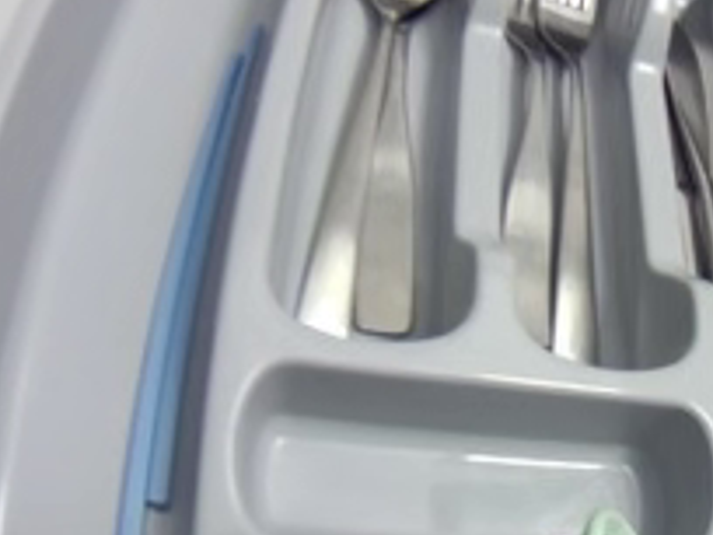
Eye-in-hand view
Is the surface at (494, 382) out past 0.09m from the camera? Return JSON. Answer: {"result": true}
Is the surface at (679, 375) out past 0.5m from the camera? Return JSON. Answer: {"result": false}
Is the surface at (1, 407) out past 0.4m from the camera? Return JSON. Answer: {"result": false}
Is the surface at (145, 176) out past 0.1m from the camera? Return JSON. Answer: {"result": true}
